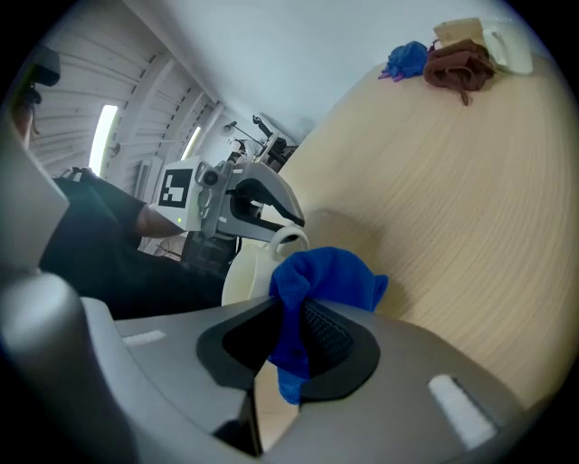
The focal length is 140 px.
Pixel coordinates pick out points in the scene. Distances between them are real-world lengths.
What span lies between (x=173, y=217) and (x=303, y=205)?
8.73 inches

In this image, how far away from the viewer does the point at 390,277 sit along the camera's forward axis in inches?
4.13

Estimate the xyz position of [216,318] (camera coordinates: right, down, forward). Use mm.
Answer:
(-40, 48, 62)

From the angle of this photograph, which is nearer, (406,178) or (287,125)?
(406,178)

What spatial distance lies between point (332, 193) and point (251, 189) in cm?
13.3

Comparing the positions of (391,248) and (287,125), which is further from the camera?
(287,125)

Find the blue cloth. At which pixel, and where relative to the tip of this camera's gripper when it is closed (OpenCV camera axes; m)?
[326, 282], offset (0.038, -0.009, 0.003)

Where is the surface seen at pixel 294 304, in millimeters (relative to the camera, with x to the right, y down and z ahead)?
(3, 59, 99)

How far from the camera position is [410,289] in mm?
87

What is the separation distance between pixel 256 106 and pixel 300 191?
2633mm

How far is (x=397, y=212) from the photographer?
12.3 centimetres

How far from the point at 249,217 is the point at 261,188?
0.117ft

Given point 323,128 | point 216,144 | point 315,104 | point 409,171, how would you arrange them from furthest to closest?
point 216,144
point 315,104
point 323,128
point 409,171

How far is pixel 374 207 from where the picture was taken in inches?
5.85

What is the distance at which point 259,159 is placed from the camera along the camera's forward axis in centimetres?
149.5

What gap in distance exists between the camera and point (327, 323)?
71mm

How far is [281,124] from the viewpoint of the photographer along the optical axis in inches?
79.36

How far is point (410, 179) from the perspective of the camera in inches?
4.76
